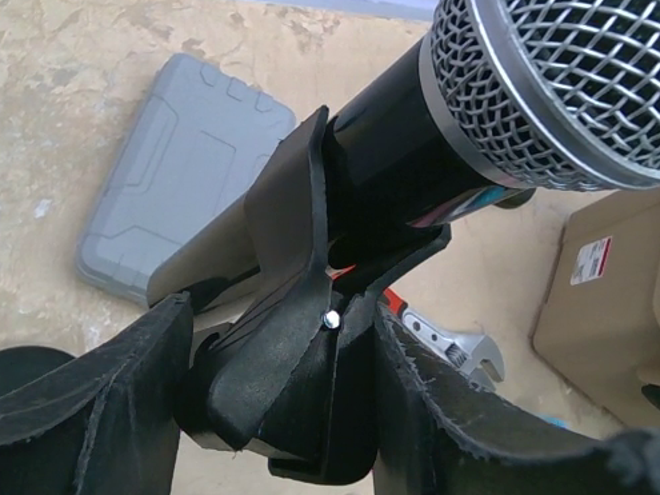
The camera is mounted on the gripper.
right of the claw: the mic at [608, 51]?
Yes
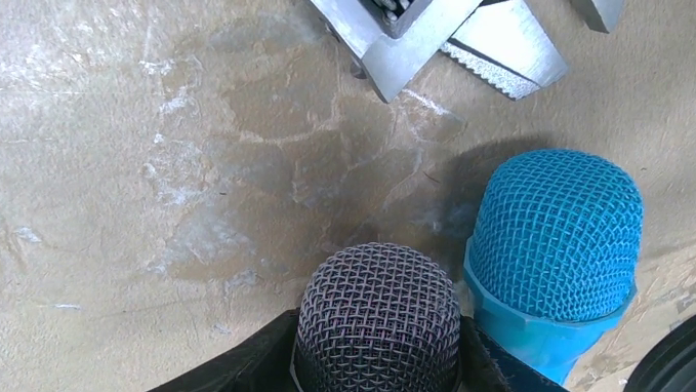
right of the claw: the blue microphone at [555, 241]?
Yes
